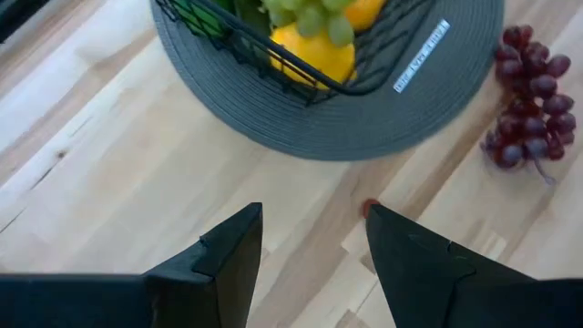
How far in front of the end effector tip, along its axis, is the dark round fruit located at <543, 85>? Answer in a sentence.
The gripper's remaining advance to be level with the dark round fruit located at <543, 85> is 171 mm.
In order to align with the dark round fruit located at <543, 85>, should the arm translate left or right? Answer in a sentence.
To reach the dark round fruit located at <543, 85>, the hand has to go right.
how much up/down does the arm need to go, in the gripper's frame, to face the dark round fruit located at <543, 85> straight on
Answer in a sentence.
To line the gripper up with the dark round fruit located at <543, 85> in its own frame, it must move 35 mm up.
